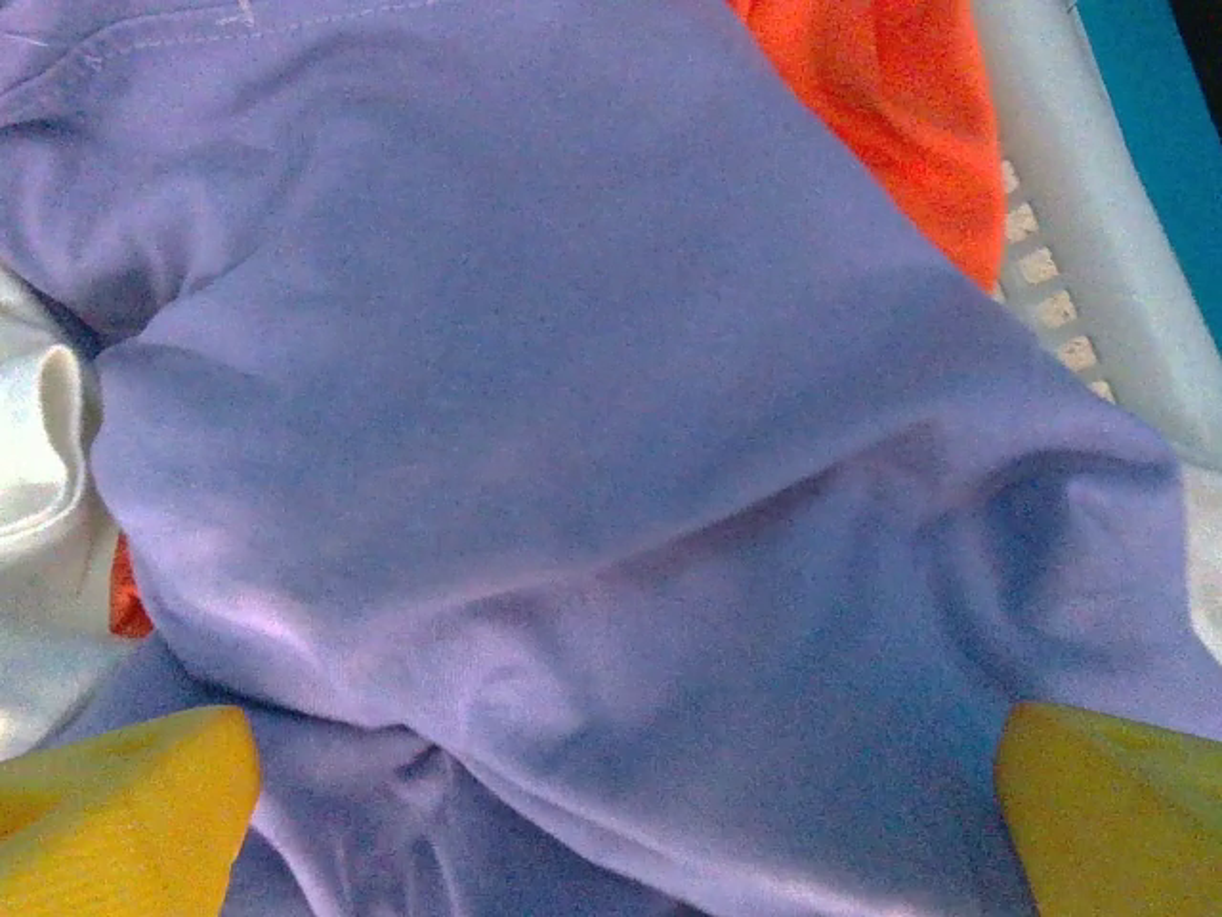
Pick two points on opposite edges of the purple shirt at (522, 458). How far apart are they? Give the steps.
Real span ≈ 18.0 cm
Endpoints: (94, 458), (1173, 458)
Span in the image = 1173 - 94 = 1079 px
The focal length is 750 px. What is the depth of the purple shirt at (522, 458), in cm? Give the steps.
Depth = focal length × real span / span in the image = 750 × 18.0 / 1079 = 12.5 cm
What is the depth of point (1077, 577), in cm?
11.1
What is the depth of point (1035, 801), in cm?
8.6
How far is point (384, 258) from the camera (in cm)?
13.3
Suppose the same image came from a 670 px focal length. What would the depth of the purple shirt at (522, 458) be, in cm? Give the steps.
Depth = focal length × real span / span in the image = 670 × 18.0 / 1079 = 11.2 cm
